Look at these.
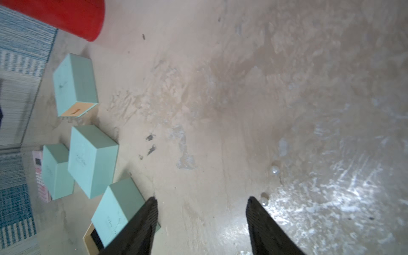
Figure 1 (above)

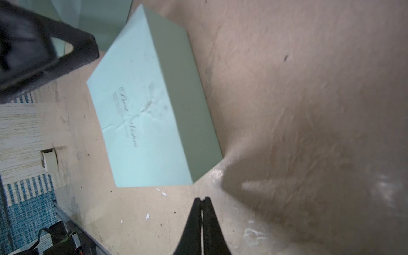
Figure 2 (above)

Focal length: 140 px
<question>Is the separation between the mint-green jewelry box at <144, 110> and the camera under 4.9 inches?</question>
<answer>yes</answer>
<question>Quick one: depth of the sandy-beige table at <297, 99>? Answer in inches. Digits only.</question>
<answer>2.9</answer>
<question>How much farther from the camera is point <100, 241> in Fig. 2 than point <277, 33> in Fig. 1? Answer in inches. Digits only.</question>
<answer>6.2</answer>
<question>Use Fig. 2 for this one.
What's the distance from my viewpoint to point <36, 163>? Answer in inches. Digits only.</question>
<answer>21.4</answer>
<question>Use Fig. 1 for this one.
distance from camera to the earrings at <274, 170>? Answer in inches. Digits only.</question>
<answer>5.3</answer>
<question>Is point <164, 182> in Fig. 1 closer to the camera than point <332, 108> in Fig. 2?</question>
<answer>no</answer>
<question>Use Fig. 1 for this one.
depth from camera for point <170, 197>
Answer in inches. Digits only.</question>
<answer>8.0</answer>
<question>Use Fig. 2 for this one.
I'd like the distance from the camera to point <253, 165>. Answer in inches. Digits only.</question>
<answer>3.6</answer>
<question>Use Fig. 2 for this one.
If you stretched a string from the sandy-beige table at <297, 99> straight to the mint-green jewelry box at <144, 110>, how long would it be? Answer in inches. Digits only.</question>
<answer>3.5</answer>
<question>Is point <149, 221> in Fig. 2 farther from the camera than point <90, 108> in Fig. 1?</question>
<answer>no</answer>
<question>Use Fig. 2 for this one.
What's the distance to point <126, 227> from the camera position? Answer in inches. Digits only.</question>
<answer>8.3</answer>
